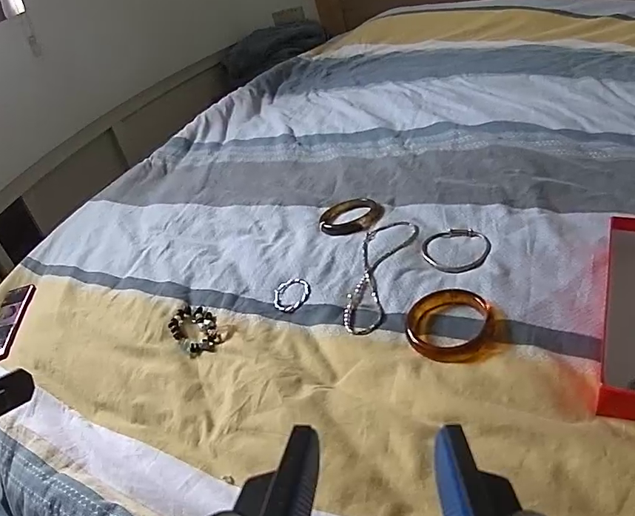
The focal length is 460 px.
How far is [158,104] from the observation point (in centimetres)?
174.2

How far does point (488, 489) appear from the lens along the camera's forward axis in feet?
0.265

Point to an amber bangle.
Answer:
[449, 354]

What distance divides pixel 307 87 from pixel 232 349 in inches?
38.56

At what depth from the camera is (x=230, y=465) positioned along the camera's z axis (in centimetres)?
32.3

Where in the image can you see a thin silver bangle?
(453, 263)

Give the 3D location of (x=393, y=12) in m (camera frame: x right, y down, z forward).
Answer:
(0.244, -0.904, 1.476)

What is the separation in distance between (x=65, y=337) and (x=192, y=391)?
0.253 m

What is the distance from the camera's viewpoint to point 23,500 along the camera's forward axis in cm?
33.1

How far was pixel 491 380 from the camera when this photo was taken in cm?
30.7

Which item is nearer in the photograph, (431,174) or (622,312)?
(622,312)

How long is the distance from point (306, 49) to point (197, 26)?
51.7cm

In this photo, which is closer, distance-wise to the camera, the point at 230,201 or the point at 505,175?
the point at 505,175

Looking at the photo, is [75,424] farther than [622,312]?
Yes

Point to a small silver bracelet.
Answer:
[280,297]

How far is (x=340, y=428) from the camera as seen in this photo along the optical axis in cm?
31.8

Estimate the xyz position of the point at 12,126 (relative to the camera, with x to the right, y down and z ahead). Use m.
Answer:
(-0.999, -0.456, 1.198)

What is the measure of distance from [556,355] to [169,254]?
0.500 m

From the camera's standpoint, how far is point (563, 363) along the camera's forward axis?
30.5 cm

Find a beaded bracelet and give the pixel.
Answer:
[184,327]

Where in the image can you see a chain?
[362,293]

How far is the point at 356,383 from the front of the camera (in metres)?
0.350

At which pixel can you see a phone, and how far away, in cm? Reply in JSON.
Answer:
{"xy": [8, 323], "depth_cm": 62.9}
